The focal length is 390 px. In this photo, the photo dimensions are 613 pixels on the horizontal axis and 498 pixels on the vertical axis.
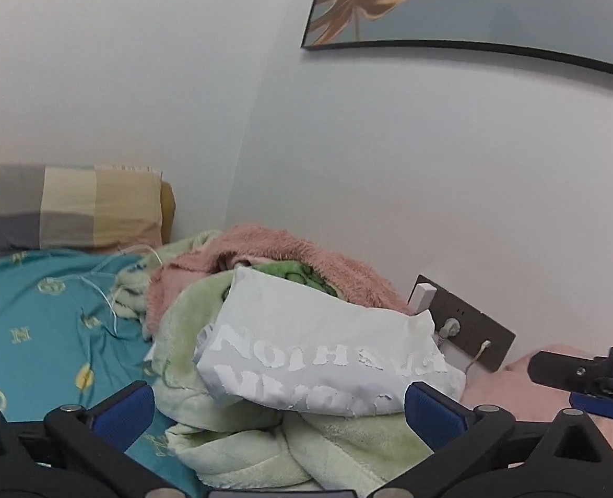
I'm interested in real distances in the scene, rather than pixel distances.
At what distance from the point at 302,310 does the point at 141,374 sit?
37.6 cm

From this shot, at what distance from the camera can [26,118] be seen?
100.4 centimetres

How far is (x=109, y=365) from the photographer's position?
62.0 cm

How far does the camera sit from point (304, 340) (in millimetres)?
417

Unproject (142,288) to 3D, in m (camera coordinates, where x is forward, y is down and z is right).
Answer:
(0.813, 0.083, -0.365)

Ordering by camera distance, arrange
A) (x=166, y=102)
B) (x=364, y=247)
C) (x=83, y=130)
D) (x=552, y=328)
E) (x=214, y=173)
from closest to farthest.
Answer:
(x=552, y=328)
(x=364, y=247)
(x=83, y=130)
(x=166, y=102)
(x=214, y=173)

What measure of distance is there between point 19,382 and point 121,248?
2.057 ft

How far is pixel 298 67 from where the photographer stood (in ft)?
3.927

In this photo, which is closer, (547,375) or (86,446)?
(86,446)

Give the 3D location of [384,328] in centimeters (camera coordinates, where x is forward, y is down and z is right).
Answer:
(47.5, 9.8, 9.9)

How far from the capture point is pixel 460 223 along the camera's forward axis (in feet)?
2.329

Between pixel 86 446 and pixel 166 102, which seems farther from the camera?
pixel 166 102

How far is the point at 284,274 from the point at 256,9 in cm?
122.7

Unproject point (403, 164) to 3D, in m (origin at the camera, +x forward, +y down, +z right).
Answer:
(0.832, -0.189, 0.215)

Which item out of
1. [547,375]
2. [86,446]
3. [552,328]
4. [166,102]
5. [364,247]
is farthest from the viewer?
[166,102]

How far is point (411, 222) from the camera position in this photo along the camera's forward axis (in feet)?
2.652

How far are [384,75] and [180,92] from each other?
2.516 feet

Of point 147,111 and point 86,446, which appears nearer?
point 86,446

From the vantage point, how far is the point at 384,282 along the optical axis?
68.5 cm

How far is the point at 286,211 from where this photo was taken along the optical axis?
120.7cm

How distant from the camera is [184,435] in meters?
0.419

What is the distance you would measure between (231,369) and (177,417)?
149 millimetres

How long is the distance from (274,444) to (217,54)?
53.28 inches
